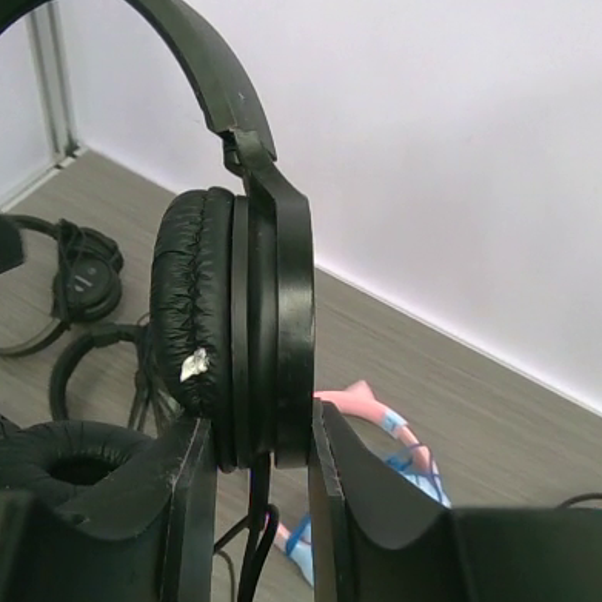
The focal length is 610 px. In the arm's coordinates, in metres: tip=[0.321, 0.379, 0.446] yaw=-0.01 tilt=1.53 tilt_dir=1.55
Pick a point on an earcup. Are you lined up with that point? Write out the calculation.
Earcup: at (190, 271)
Where the gripper would land if lowered straight down: (265, 413)
Gap right in the image ≈ -0.020 m
Gap up in the image ≈ 0.015 m
Image right, in the arm's axes = (cos(yaw), sin(yaw)) = (cos(-0.01), sin(-0.01)) = (1.000, -0.010)
Image up, in the arm's axes = (-sin(yaw), cos(yaw)) = (0.010, 1.000)
Move = gap right * image right + gap up * image up = -0.020 * (1.000, -0.010) + 0.015 * (0.010, 1.000) = (-0.020, 0.015) m
New position = tip + move = (0.321, 0.379) + (-0.020, 0.015) = (0.301, 0.394) m
Length of the move = sqrt((-0.020)^2 + 0.015^2) = 0.025 m
Lined up (within 0.02 m)? 0.025 >= 0.02, so no
